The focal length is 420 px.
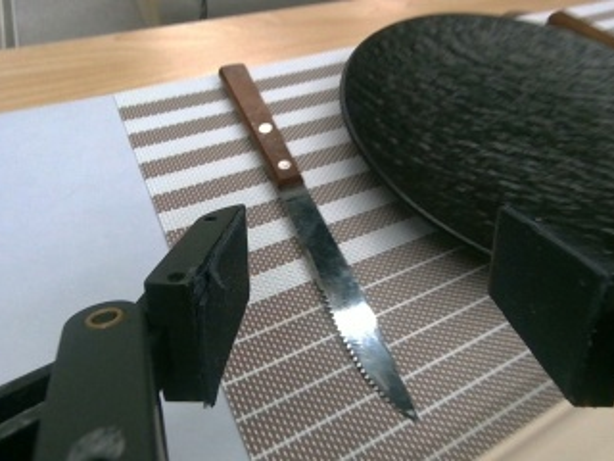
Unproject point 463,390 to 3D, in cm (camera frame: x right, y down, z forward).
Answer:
(5.7, 5.8, 14.8)

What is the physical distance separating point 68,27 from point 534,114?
1.587m

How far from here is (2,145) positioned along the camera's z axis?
0.206 m

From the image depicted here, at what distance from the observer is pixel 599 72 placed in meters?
0.251

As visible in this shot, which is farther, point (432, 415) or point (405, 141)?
point (405, 141)

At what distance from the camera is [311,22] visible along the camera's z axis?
0.341 meters

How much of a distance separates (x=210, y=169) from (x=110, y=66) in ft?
0.475

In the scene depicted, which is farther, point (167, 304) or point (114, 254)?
point (114, 254)

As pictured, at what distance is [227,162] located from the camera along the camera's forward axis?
20.8 cm

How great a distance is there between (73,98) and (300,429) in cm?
24.1

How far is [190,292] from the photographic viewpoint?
72 mm

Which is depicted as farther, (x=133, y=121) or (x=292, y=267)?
(x=133, y=121)

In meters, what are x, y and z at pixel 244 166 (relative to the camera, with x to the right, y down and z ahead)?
(-0.030, -0.032, 0.207)

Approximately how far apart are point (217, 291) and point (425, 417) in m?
0.099

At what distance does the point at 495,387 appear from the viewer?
0.149 metres

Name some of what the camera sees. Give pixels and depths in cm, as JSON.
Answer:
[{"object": "serrated steel blade", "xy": [321, 239], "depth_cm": 18.2}]

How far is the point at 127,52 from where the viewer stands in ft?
0.976

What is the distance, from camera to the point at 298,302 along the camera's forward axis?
0.542ft
